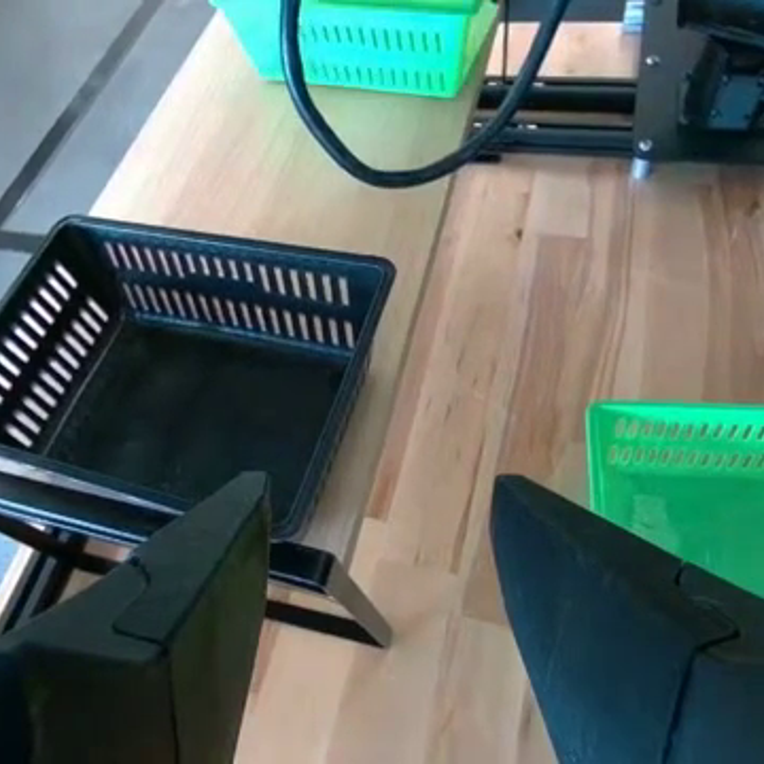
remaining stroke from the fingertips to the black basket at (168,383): 192 mm.
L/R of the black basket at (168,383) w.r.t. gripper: Left.
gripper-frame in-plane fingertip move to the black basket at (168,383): Left by 83 mm, down by 47 mm.
